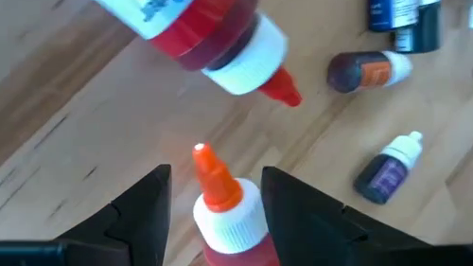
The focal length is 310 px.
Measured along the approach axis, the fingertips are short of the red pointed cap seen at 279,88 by 15 mm.
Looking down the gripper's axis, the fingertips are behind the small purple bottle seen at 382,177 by 49 mm.
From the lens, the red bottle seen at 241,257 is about 103 mm away.
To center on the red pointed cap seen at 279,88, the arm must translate right.
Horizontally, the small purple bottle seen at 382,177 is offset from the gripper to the right.
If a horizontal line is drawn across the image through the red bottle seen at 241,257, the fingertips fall above it.
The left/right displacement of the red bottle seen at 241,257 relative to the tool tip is 6 mm to the right.
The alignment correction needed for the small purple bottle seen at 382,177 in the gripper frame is 91 mm to the right and 26 mm down.
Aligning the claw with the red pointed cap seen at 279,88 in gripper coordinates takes 21 mm to the right and 31 mm up.
